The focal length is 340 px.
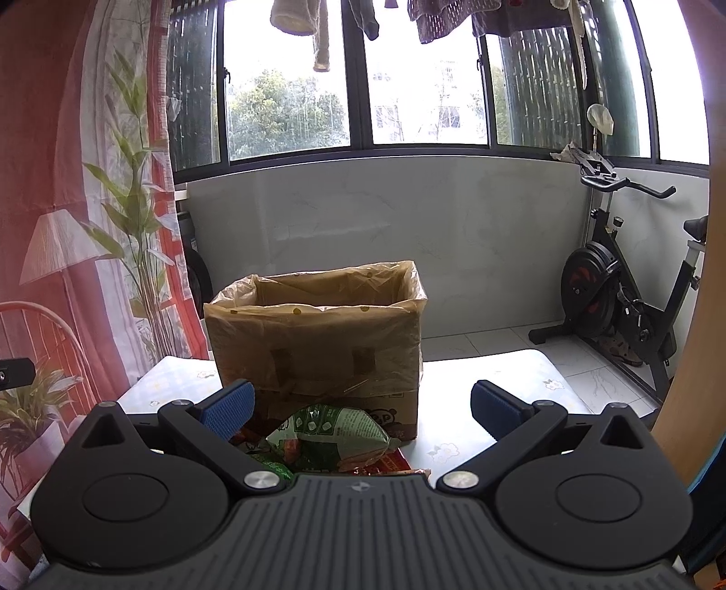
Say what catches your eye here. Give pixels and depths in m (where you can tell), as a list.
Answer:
- box (318, 348): 0.435 m
- green-and-white packet (336, 435): 0.365 m
- wooden panel (694, 363)
- exercise bike (621, 291): 1.066 m

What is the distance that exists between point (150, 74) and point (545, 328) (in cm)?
210.2

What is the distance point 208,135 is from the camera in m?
1.57

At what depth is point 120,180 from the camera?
0.65 meters

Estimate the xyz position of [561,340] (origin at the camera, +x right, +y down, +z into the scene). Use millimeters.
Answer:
(1136, 210, 1694)

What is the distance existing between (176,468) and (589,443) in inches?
3.55

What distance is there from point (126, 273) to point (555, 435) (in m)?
0.90

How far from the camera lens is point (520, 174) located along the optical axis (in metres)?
1.59

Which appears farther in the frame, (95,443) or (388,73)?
(388,73)

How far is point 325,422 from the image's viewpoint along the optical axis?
0.38m

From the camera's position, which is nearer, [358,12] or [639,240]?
[358,12]

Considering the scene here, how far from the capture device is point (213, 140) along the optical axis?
5.187 feet

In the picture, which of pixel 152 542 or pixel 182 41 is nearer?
pixel 152 542

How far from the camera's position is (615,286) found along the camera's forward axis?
4.175 ft

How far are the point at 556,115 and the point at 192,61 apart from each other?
223.3 centimetres

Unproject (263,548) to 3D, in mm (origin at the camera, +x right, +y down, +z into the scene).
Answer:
(-15, 37, 40)

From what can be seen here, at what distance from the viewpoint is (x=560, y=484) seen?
0.05m

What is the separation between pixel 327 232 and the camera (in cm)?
164.1
